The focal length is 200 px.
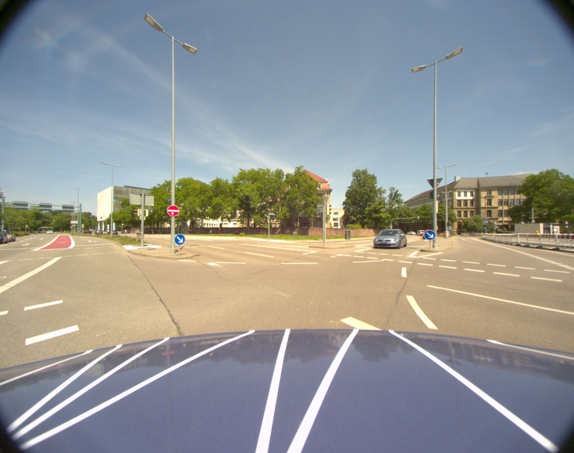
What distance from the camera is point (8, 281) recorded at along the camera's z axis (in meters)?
6.79

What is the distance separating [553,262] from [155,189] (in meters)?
86.0

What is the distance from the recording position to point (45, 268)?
9.12 meters

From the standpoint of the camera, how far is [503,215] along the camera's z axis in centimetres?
7950

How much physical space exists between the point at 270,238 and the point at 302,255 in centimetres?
1798

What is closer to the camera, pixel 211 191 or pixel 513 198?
pixel 211 191

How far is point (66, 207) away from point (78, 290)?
62.2 metres

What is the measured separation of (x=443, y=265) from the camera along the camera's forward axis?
823 centimetres

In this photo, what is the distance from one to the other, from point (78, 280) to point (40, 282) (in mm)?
1075

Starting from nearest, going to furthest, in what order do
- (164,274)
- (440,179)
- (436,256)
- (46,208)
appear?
1. (164,274)
2. (436,256)
3. (440,179)
4. (46,208)

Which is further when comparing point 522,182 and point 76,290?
point 522,182

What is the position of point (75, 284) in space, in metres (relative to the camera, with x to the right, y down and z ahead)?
(-6.61, 1.74, 6.27)

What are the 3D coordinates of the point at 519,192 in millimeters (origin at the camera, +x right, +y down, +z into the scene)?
(79014, -12266, 68925)

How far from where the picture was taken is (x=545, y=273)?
6703 mm

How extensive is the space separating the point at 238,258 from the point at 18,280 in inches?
306

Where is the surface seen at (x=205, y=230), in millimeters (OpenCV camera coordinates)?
(-25855, 435, 63008)

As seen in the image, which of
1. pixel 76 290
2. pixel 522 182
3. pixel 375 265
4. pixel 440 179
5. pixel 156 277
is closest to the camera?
pixel 76 290

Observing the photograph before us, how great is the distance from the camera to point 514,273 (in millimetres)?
6754

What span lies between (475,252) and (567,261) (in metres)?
3.33

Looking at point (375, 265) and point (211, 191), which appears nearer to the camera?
point (375, 265)

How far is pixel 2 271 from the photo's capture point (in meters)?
8.52

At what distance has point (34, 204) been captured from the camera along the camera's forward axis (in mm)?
43204

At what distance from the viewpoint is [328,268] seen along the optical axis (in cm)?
779
